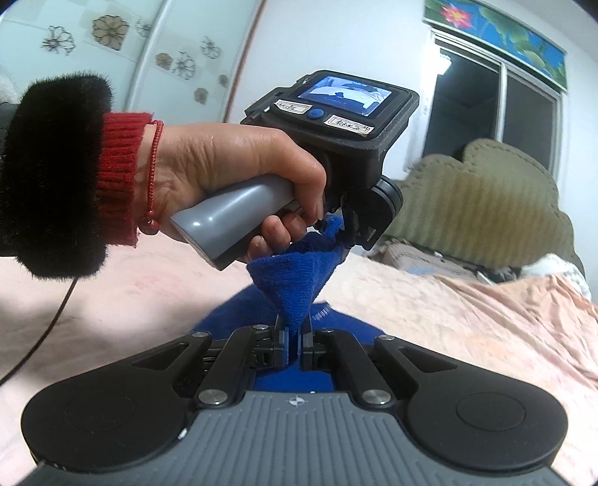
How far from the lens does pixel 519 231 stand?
1.307 metres

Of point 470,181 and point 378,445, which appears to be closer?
point 378,445

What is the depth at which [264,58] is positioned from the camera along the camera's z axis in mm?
1468

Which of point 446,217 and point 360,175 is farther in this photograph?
point 446,217

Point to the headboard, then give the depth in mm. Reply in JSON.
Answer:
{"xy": [486, 194], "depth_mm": 1315}

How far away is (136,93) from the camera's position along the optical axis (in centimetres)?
83.7

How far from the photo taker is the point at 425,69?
51.39 inches

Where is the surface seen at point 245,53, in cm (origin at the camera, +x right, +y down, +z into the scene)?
(-32.5, -129.1, 146.6)

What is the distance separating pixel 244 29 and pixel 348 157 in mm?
1831

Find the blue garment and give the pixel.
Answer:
[295, 284]

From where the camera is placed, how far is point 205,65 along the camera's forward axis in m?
1.176

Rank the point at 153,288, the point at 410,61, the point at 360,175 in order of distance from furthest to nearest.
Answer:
the point at 410,61, the point at 153,288, the point at 360,175

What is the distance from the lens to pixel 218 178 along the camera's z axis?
15.0 centimetres

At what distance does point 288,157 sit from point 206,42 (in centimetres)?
146.1

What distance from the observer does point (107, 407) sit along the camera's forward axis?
44 mm

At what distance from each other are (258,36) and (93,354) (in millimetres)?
1973

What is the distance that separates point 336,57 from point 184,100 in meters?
0.949

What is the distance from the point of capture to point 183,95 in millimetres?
1119

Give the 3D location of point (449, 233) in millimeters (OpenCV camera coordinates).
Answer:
(889, -99, 1427)
